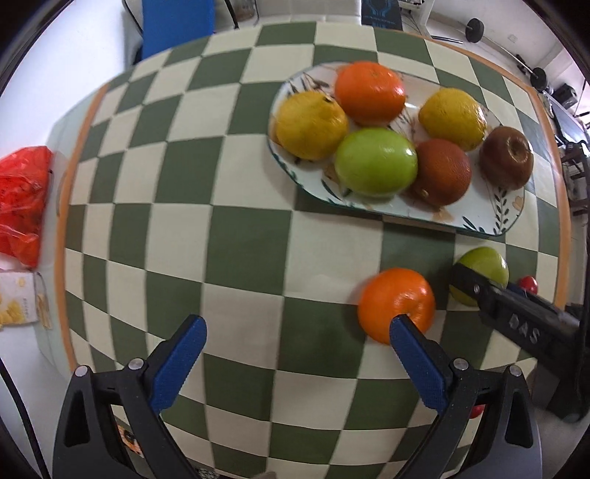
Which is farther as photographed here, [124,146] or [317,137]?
[124,146]

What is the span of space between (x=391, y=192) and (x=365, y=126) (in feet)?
0.240

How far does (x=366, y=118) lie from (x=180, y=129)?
0.195 metres

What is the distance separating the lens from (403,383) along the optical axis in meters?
0.177

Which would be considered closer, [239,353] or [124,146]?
[239,353]

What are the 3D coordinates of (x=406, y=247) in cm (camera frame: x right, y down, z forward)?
(9.5, -0.3, 18.0)

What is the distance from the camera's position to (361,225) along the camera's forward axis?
0.604ft

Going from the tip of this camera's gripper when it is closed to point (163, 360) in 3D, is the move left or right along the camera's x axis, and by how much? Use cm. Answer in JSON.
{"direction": "left", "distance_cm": 5.0}

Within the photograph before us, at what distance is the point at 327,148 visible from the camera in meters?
0.144

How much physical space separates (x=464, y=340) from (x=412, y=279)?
0.387 feet

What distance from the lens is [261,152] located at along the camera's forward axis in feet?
0.636

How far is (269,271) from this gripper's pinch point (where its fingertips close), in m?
0.067

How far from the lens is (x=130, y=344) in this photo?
209 mm

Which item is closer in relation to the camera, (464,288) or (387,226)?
(464,288)

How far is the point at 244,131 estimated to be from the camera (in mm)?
196

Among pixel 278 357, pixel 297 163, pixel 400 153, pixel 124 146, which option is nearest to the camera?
pixel 400 153

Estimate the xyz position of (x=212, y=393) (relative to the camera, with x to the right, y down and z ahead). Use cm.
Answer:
(-9.1, 15.4, 19.6)

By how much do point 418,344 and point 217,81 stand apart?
0.305 m

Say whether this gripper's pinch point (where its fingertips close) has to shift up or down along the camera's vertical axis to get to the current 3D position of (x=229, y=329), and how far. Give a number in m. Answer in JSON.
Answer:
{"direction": "down", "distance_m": 0.039}

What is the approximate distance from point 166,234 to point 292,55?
248mm

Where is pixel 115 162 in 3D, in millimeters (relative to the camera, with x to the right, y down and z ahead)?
(-245, -119, 216)

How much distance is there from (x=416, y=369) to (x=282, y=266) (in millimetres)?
136

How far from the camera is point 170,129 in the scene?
20.6 cm

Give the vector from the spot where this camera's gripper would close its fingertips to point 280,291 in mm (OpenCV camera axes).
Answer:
(-14, 0, 60)

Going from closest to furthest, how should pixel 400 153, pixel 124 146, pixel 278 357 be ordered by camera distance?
pixel 400 153, pixel 278 357, pixel 124 146

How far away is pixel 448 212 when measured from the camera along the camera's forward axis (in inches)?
6.33

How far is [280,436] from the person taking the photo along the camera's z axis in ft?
0.617
